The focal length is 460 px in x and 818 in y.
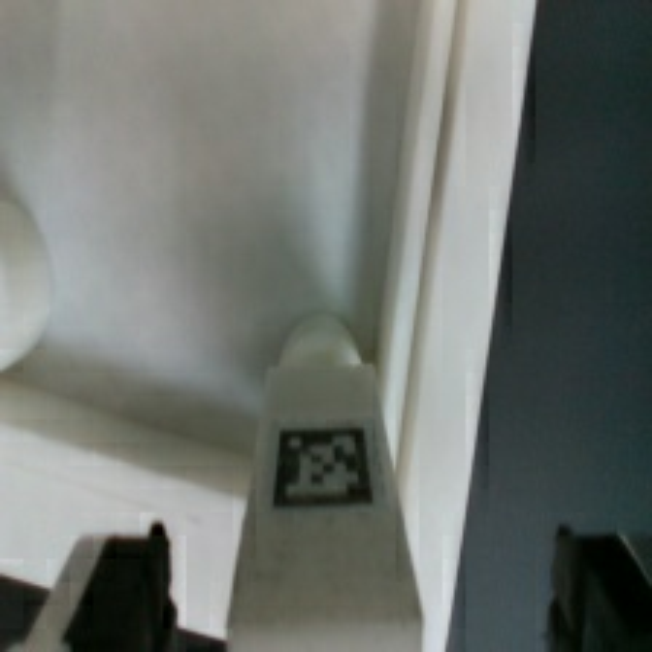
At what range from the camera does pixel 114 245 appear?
0.164 meters

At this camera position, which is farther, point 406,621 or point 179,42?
point 179,42

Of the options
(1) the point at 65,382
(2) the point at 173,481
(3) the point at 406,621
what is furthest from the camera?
(1) the point at 65,382

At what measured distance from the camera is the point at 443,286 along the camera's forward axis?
0.146 meters

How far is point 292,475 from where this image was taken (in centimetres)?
9.5

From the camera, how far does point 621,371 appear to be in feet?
0.601

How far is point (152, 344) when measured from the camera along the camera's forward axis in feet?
0.547

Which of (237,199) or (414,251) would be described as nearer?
(414,251)

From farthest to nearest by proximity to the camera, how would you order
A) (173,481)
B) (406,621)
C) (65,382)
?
(65,382) → (173,481) → (406,621)

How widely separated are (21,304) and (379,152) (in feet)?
0.405

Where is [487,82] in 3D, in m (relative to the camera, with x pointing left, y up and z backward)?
(-0.049, 0.041, -0.143)

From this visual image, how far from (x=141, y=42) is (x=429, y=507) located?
13.3cm

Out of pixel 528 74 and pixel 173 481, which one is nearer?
pixel 173 481

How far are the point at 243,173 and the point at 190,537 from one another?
72 millimetres

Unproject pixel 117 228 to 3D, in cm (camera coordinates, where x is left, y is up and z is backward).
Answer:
(7.6, 1.8, -16.4)

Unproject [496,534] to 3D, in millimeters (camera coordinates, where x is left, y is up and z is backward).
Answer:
(-66, -48, -183)

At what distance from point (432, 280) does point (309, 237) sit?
4.7 cm

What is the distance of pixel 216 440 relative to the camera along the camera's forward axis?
6.70 inches

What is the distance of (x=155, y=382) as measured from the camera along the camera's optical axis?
16.7cm

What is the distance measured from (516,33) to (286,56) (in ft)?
0.251

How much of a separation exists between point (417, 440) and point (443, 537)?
20mm

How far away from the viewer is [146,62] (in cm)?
16.1

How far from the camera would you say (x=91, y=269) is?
0.164 metres
